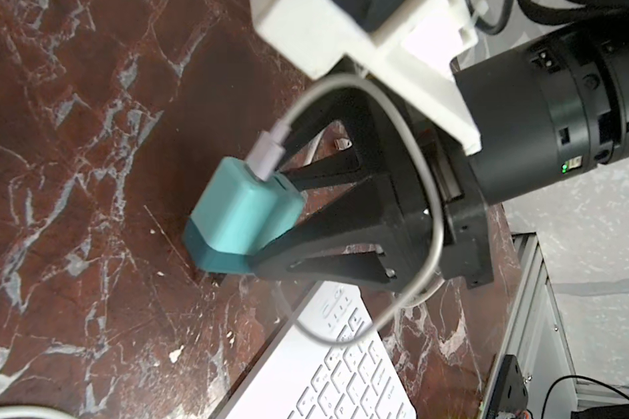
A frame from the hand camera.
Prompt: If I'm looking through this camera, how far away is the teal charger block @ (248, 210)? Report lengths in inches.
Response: It's about 7.7 in away.

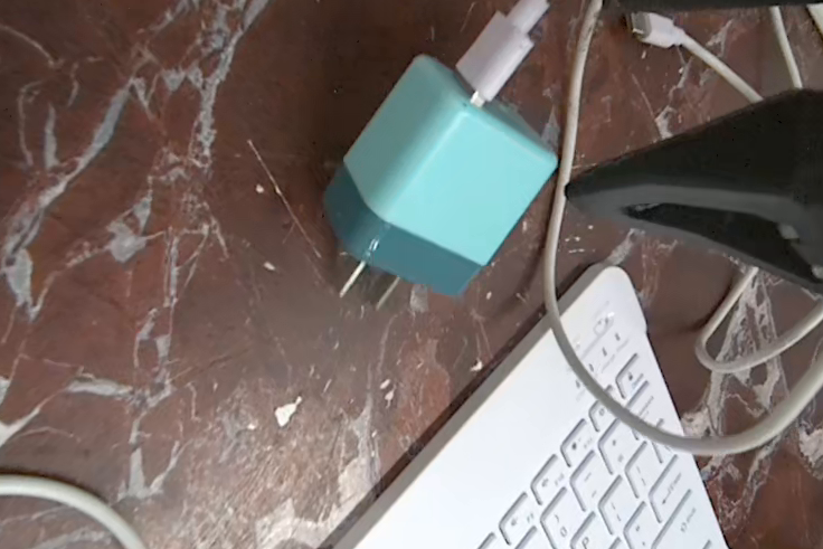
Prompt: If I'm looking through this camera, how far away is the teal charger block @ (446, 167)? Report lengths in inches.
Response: It's about 6.8 in away.

